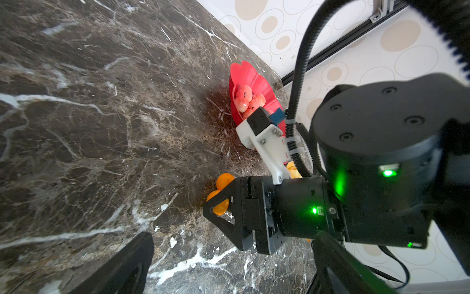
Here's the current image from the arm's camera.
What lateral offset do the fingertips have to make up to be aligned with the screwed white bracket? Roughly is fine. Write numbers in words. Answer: Four centimetres right
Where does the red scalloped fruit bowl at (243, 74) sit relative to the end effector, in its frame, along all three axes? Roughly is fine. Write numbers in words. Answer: Three centimetres right, five centimetres up, thirty-nine centimetres forward
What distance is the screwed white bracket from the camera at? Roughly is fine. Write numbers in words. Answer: Twenty centimetres
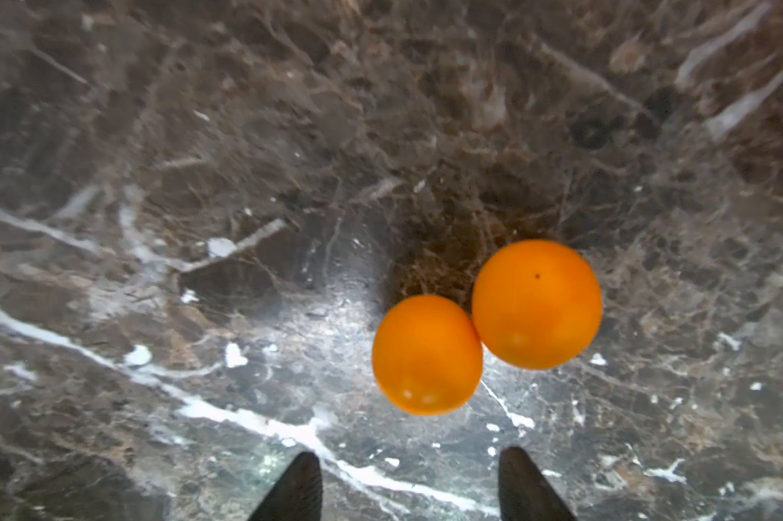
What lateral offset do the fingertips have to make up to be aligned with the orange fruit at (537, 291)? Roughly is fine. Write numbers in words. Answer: Three centimetres right
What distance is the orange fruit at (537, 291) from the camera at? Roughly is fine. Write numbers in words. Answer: Nine centimetres
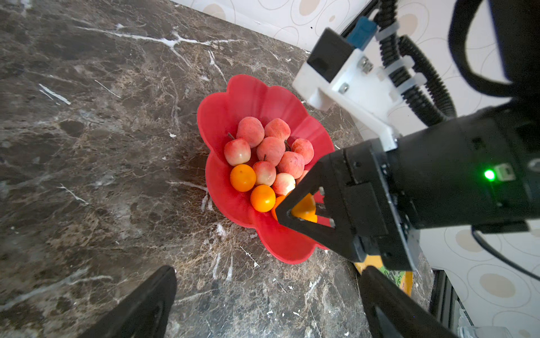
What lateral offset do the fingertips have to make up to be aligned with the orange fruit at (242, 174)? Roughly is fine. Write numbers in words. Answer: Three centimetres left
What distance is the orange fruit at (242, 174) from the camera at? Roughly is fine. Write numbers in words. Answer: Twenty-three centimetres
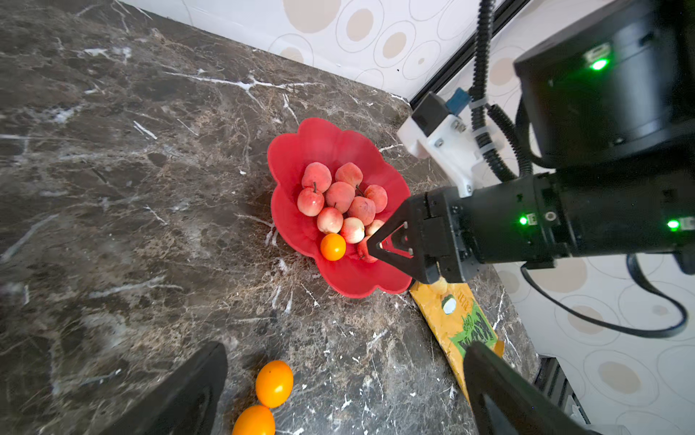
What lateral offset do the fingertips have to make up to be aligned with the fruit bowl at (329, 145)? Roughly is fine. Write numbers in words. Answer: Two centimetres left
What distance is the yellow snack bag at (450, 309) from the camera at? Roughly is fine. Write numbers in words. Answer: Forty centimetres
